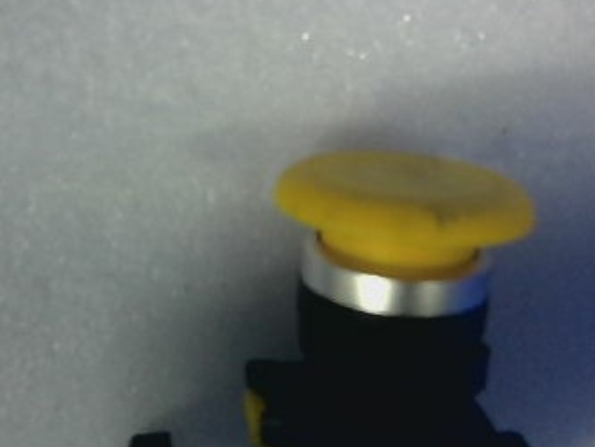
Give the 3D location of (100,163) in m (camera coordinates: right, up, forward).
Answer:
(-0.032, 0.010, 0.133)

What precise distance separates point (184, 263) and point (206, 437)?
0.032 metres

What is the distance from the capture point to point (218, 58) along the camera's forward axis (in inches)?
5.24

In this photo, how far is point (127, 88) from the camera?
0.131 metres

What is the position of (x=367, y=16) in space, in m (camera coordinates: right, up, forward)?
(0.012, 0.034, 0.136)

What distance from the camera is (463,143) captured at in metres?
0.144

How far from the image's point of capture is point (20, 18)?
0.127 m

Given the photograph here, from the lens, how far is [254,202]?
0.139 m

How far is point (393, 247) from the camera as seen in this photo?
0.118 m

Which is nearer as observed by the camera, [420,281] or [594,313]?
[420,281]

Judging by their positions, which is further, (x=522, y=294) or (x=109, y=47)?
(x=522, y=294)

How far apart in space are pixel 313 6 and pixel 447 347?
58 mm

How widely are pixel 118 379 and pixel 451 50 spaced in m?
0.079

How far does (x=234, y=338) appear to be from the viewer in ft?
0.476

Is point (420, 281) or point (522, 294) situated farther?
point (522, 294)

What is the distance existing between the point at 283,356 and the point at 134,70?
0.057 metres

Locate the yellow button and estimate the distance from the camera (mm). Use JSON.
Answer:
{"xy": [404, 219], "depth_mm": 115}

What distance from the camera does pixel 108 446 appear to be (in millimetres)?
144
